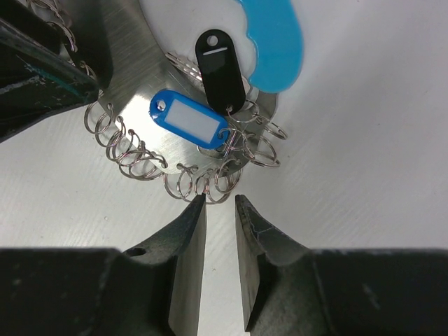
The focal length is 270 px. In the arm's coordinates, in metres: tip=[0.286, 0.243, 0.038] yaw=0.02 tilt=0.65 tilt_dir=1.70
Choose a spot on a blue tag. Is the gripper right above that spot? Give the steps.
Blue tag: at (190, 119)
Going straight down, the gripper lands at: (224, 183)
Error right in the image ≈ -0.020 m
Error up in the image ≈ 0.041 m
Image right, in the arm's axes = (cos(yaw), sin(yaw)) = (cos(0.02), sin(0.02)) = (1.000, 0.020)
Image up, in the arm's axes = (-sin(yaw), cos(yaw)) = (-0.020, 1.000)
Move = error right × image right + error up × image up = -0.020 × (1.000, 0.020) + 0.041 × (-0.020, 1.000) = (-0.021, 0.041) m
New position = tip + move = (0.286, 0.243) + (-0.021, 0.041) = (0.265, 0.284) m
Distance to move = √((-0.021)² + 0.041²) = 0.046 m
Lined up (within 0.02 m)? 0.046 ≥ 0.02, so no
